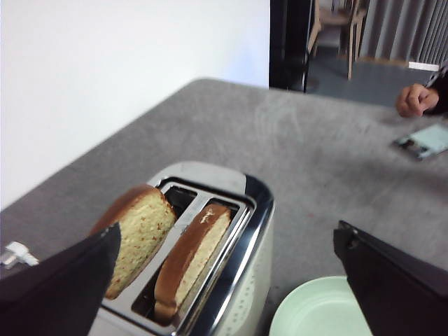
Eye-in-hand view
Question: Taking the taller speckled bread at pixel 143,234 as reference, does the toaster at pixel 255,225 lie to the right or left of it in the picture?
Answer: right

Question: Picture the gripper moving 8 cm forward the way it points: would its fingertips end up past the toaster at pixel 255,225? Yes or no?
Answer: no

